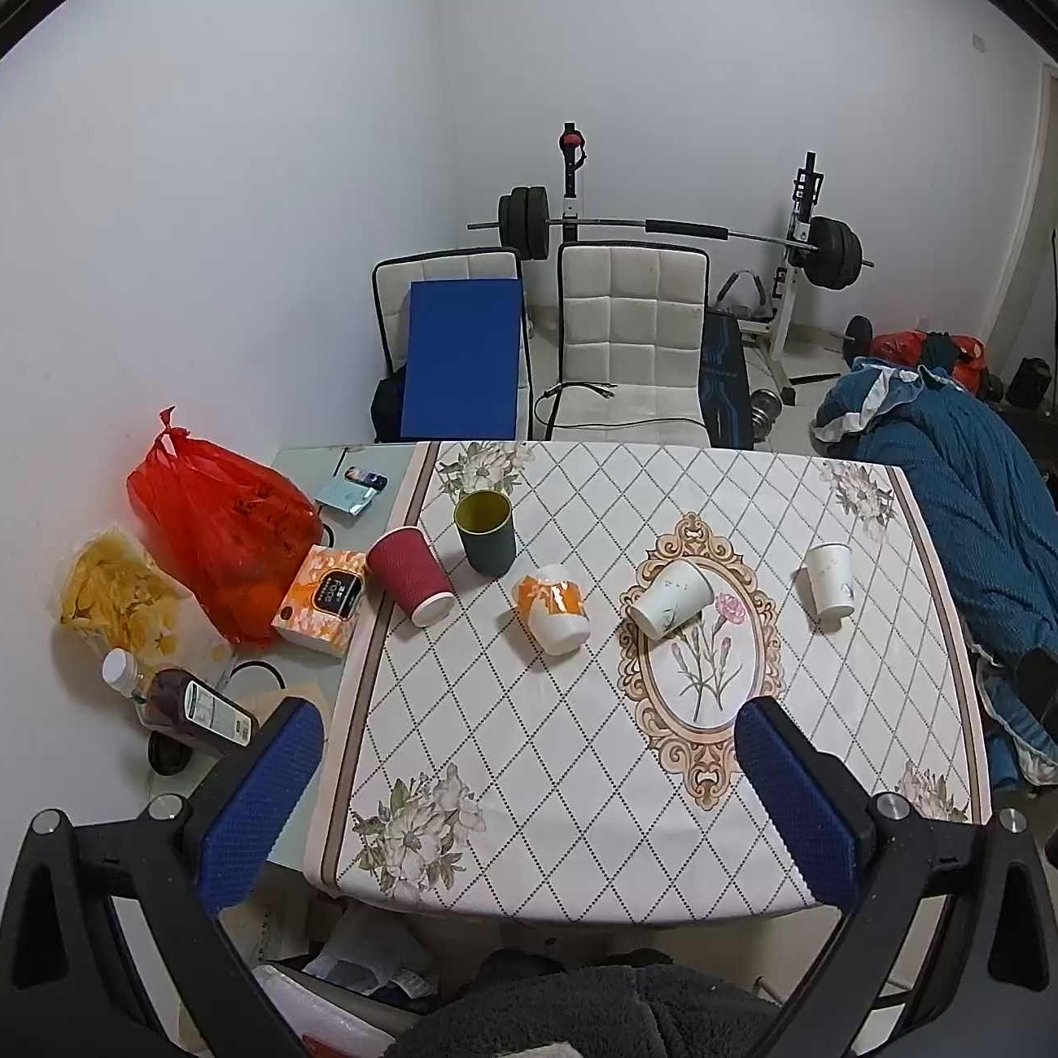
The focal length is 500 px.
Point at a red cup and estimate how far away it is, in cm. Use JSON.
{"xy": [410, 574], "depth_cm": 60.4}
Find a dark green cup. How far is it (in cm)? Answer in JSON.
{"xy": [486, 530], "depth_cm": 64.2}
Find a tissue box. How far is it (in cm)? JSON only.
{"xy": [321, 598], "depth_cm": 61.1}
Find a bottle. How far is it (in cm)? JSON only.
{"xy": [187, 709], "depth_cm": 42.4}
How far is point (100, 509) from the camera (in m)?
0.460
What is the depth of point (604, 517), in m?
0.715
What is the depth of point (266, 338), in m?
0.778
